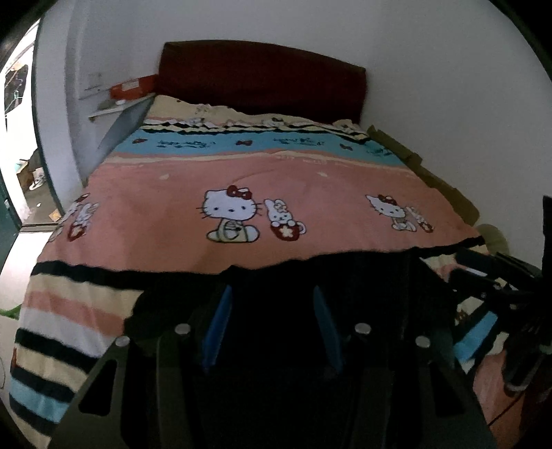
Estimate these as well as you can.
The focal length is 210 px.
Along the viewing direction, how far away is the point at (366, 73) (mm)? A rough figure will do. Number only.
1194
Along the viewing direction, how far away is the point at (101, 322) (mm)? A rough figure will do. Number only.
227
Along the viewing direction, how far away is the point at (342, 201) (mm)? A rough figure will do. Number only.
635
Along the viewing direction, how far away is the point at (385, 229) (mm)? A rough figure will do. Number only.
566
